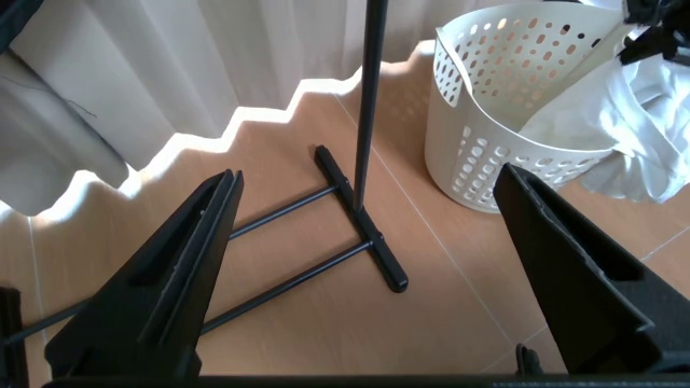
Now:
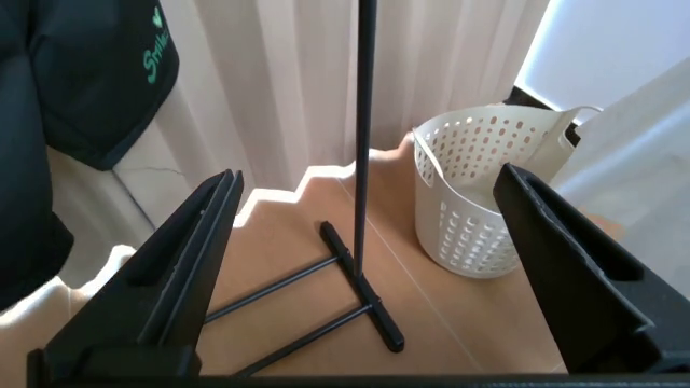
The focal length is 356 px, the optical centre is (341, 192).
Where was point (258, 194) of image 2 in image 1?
[242, 114]
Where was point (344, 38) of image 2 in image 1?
out of view
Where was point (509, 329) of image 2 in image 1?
[523, 270]
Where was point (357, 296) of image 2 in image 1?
[356, 232]
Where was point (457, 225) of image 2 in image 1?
[481, 155]
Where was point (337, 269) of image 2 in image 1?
[335, 201]
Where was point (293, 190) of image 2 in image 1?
[284, 108]
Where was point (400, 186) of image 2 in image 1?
[408, 106]
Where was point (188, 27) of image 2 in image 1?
out of view
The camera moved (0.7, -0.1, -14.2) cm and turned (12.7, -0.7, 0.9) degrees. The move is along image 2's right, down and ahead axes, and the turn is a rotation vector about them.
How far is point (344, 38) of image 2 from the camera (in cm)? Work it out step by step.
In image 1: out of view, so can't triangulate
Depth ≈ 88.3 cm
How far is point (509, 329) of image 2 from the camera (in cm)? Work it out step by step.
In image 1: (523, 270)
Lens distortion: small
Without the rotation = (523, 270) rotated by (-12.7, 0.7, -0.9) degrees = (545, 356)
Shift in x = 545 - 509 = 36 px
Pixels from centre = 545 - 341 = 204 px
Depth = (focal length × move right - pixels from centre × move ahead) / shift = (356 × 0.7 - 204 × (-14.2)) / 36 = (249.2 - (-2896.8)) / 36 = 3146 / 36 = 87.4 cm
